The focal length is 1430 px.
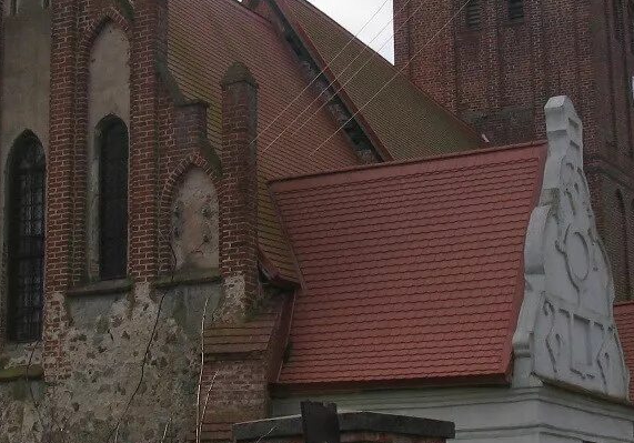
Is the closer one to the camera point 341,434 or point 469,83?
point 341,434

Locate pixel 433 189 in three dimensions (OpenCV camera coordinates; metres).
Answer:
(1.57, -0.43, 19.11)

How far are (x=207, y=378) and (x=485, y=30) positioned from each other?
64.6 ft

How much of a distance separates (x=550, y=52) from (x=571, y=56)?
552 millimetres

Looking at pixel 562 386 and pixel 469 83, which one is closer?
pixel 562 386

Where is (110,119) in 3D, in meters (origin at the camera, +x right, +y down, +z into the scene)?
(-2.77, -1.37, 19.43)

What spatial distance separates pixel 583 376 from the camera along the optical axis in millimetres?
18376

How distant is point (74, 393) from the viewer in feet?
60.5

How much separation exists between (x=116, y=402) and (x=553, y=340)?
5.51m

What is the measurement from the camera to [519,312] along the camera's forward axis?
16895mm

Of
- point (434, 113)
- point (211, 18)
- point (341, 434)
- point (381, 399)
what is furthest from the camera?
point (434, 113)

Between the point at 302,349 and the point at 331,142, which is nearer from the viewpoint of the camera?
the point at 302,349

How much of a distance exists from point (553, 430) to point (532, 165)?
3620mm

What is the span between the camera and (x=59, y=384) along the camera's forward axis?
18576 millimetres

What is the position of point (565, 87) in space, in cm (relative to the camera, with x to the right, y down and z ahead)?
(592, -320, 3374)

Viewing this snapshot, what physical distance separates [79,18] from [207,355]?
5474 millimetres

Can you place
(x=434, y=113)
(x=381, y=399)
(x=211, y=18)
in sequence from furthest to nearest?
1. (x=434, y=113)
2. (x=211, y=18)
3. (x=381, y=399)

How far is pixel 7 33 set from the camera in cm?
2060

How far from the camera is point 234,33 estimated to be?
23625 mm

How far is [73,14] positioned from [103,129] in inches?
67.0

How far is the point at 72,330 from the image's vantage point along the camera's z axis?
18.7 meters

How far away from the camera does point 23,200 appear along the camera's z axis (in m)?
20.2

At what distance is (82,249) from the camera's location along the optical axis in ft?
62.7
